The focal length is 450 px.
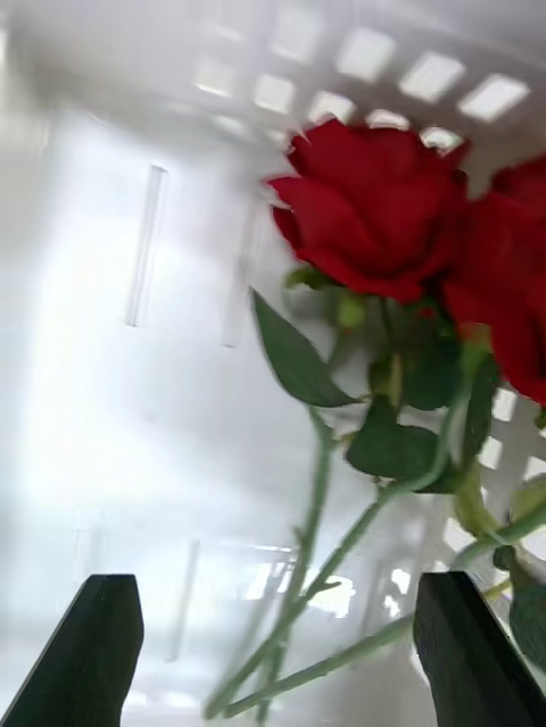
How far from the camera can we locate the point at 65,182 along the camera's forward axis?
20.1 cm

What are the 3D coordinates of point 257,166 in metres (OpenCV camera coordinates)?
(-0.004, -0.093, 0.209)

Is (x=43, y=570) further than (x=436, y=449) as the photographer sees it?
Yes

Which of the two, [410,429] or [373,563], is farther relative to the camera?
[373,563]

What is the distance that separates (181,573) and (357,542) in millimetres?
98

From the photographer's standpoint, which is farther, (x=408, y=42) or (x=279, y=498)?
(x=279, y=498)

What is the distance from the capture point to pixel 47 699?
0.073m

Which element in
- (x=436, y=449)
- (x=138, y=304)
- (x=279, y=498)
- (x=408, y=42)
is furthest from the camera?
(x=279, y=498)

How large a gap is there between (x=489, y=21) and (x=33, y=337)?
0.210 metres

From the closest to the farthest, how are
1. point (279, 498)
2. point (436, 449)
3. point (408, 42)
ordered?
point (408, 42)
point (436, 449)
point (279, 498)

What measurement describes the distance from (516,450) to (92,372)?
20.5cm

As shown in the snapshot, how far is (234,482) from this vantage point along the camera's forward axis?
0.233 metres

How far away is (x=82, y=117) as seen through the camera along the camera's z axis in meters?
0.197

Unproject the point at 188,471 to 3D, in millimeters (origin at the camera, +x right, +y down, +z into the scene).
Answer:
(-40, 55, 228)

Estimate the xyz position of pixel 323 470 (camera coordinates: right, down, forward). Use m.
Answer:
(0.030, 0.057, 0.239)

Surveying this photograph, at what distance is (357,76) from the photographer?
0.520ft

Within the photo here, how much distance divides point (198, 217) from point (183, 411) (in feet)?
0.308

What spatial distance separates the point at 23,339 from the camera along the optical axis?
0.208 m

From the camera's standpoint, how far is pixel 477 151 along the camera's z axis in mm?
187

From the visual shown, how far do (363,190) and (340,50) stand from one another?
0.046 metres

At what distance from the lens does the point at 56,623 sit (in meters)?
0.230

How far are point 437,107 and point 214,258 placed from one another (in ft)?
0.364

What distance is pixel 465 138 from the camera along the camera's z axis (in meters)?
0.182
